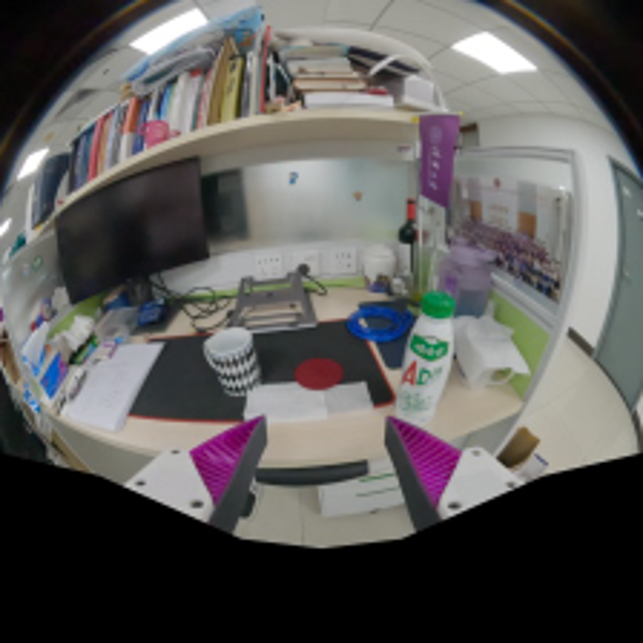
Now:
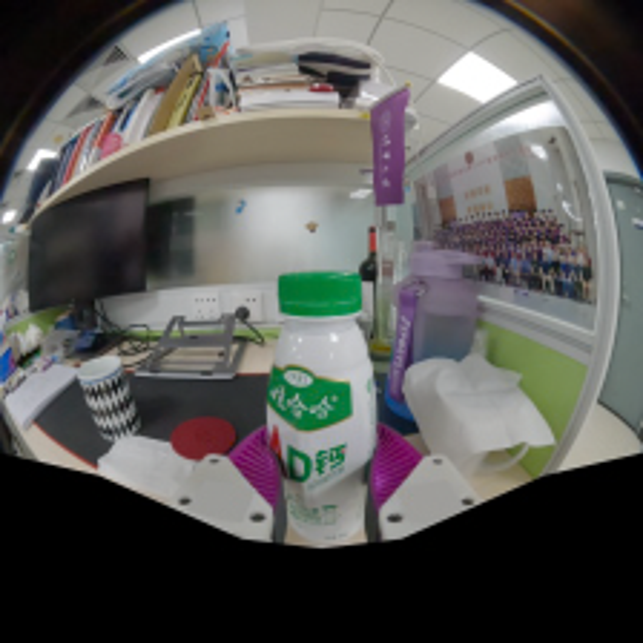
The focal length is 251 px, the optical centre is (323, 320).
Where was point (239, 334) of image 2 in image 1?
[304, 287]
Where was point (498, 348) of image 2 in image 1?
[500, 311]
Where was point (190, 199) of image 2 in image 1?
[239, 171]
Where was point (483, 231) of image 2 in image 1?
[499, 235]
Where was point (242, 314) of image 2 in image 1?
[303, 270]
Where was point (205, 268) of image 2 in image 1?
[262, 232]
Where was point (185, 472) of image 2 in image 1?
[321, 400]
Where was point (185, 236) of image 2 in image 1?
[237, 205]
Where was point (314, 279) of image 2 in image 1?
[443, 306]
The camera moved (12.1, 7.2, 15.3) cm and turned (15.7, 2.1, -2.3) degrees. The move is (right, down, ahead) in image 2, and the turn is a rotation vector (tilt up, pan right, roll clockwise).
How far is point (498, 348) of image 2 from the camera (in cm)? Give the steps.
Same point in image 1: (500, 311)
Lens distortion: too large to triangulate
Estimated depth ≈ 25.2 cm
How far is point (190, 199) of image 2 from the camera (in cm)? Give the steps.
Same point in image 1: (239, 171)
Lens distortion: too large to triangulate
Estimated depth ≈ 58.0 cm
